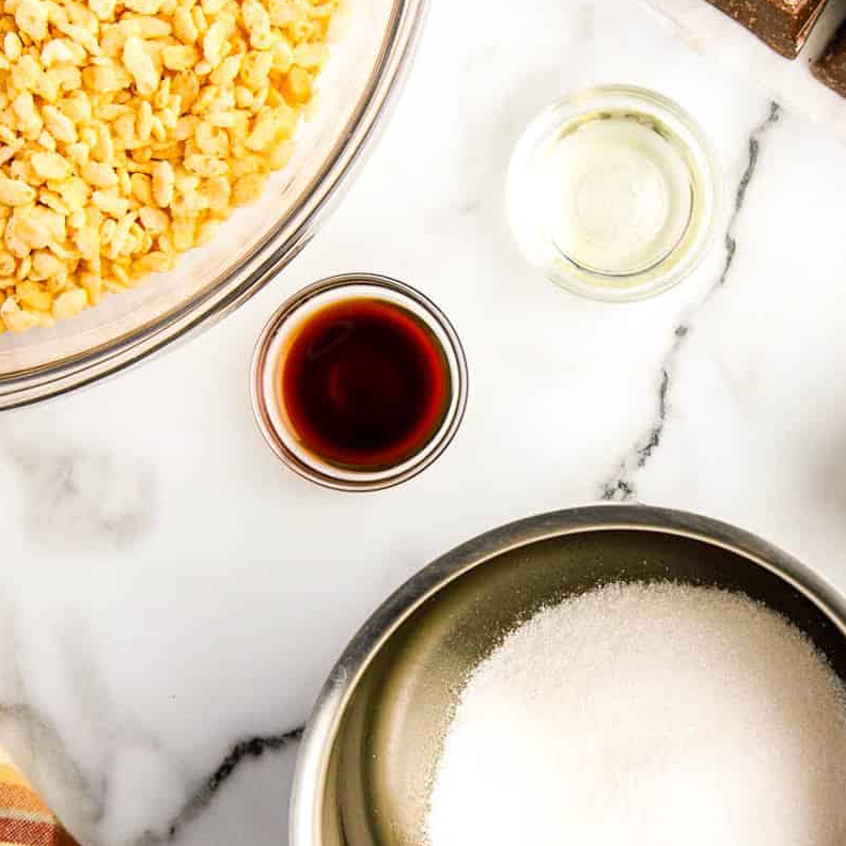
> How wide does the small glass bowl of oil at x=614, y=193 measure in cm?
About 6.2cm, judging by the image.
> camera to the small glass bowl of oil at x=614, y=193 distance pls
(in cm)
Roughly 57.2cm.
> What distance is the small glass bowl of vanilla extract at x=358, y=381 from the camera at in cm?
I'd estimate 55.7cm.
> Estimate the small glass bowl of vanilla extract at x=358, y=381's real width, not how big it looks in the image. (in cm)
Just about 6.0cm.
